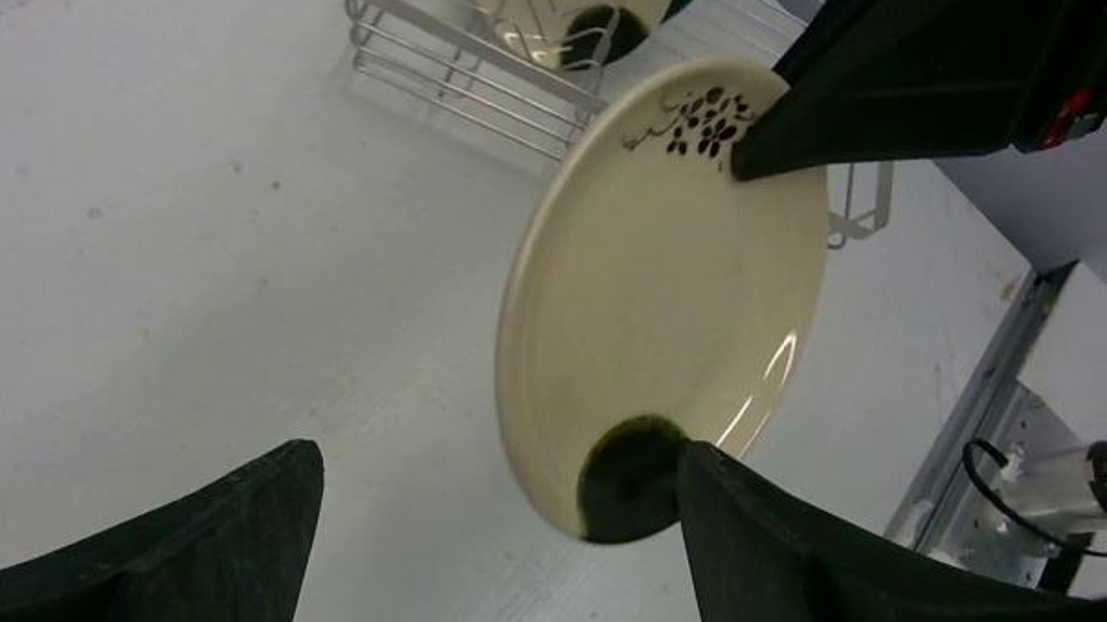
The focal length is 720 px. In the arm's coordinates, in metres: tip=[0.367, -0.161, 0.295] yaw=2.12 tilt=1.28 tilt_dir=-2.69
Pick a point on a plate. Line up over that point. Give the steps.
Plate: pixel (663, 285)
Going straight down, the gripper lands at: (351, 585)
Offset right in the image ≈ 0.067 m
Offset up in the image ≈ 0.074 m
Image right, in the arm's axes = (cos(yaw), sin(yaw)) = (cos(2.12), sin(2.12)) = (-0.522, 0.853)
Image up, in the arm's axes = (-sin(yaw), cos(yaw)) = (-0.853, -0.522)
Move = offset right · image right + offset up · image up = 0.067 · (-0.522, 0.853) + 0.074 · (-0.853, -0.522) = (-0.098, 0.019) m
New position = tip + move = (0.367, -0.161) + (-0.098, 0.019) = (0.269, -0.142) m
Length of the move = √((-0.098)² + 0.019²) = 0.100 m
Lined up to begin with (within 0.02 m)? 0.100 ≥ 0.02, so no
